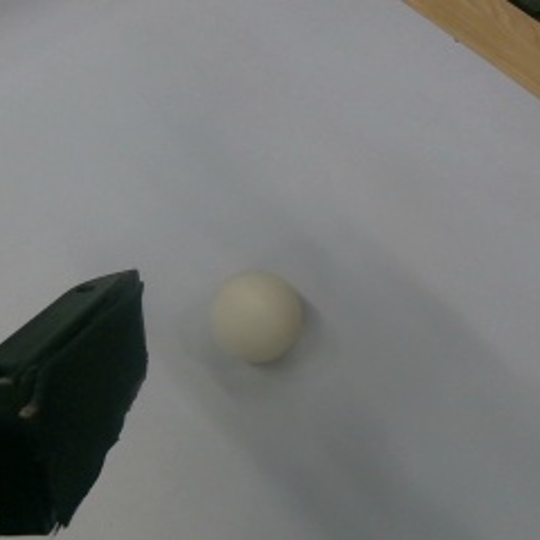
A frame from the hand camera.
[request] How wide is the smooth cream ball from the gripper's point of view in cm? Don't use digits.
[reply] Four centimetres.
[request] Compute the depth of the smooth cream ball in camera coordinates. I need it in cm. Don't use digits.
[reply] Twenty centimetres.
